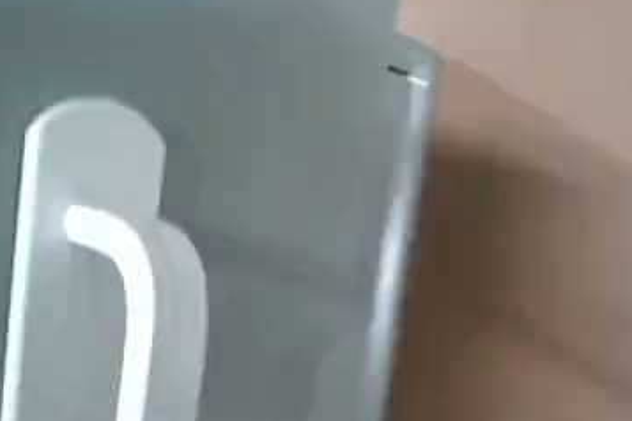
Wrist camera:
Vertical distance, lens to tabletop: 32.2 centimetres.
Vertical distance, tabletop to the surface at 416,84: 1.6 centimetres.
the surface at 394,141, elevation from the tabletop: 2.5 centimetres.
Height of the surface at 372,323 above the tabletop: 2.2 centimetres.
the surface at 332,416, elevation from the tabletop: 4.3 centimetres.
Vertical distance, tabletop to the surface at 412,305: 0.0 centimetres.
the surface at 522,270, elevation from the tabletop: 0.0 centimetres.
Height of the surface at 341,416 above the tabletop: 3.6 centimetres.
